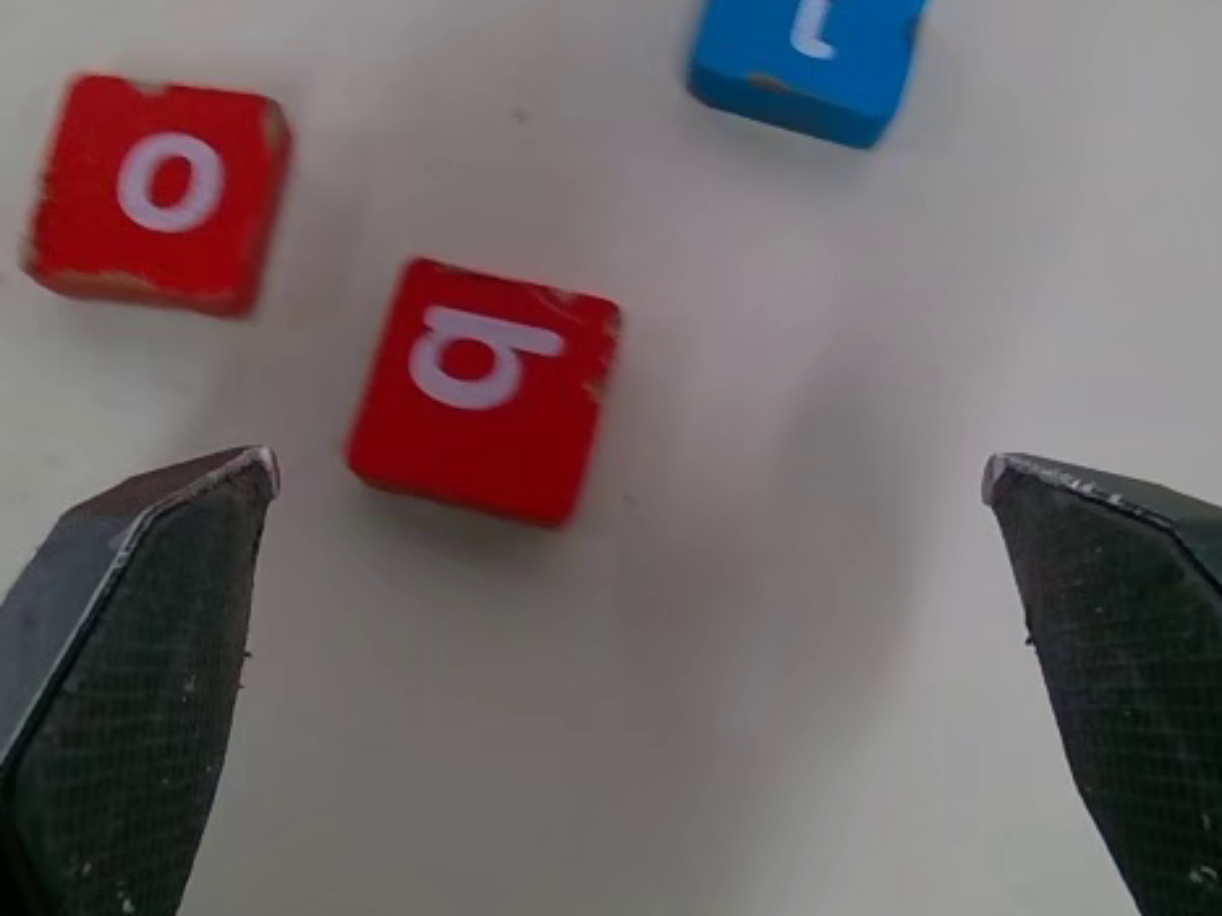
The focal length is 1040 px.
Tell me the x, y and z of the red tile as seen from the camera, in cm, with x forward, y left, z up. 13.6, 0.8, 0.1
